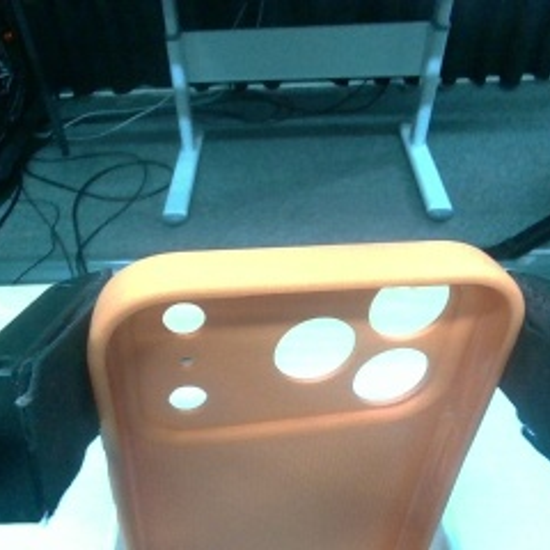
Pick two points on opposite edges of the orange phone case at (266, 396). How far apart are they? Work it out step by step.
Physical size ≈ 7.0 cm
Endpoints: (95, 396), (491, 396)
Size in pixels = 491 − 95 = 396 px
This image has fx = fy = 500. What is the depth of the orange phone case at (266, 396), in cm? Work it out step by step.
Depth = focal length × physical size / size in pixels = 500 × 7.0 / 396 = 8.8 cm
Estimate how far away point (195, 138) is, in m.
1.684
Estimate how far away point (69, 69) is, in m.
1.938
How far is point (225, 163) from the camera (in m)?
1.636
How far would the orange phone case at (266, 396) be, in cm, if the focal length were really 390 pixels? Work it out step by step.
Depth = focal length × physical size / size in pixels = 390 × 7.0 / 396 = 6.9 cm
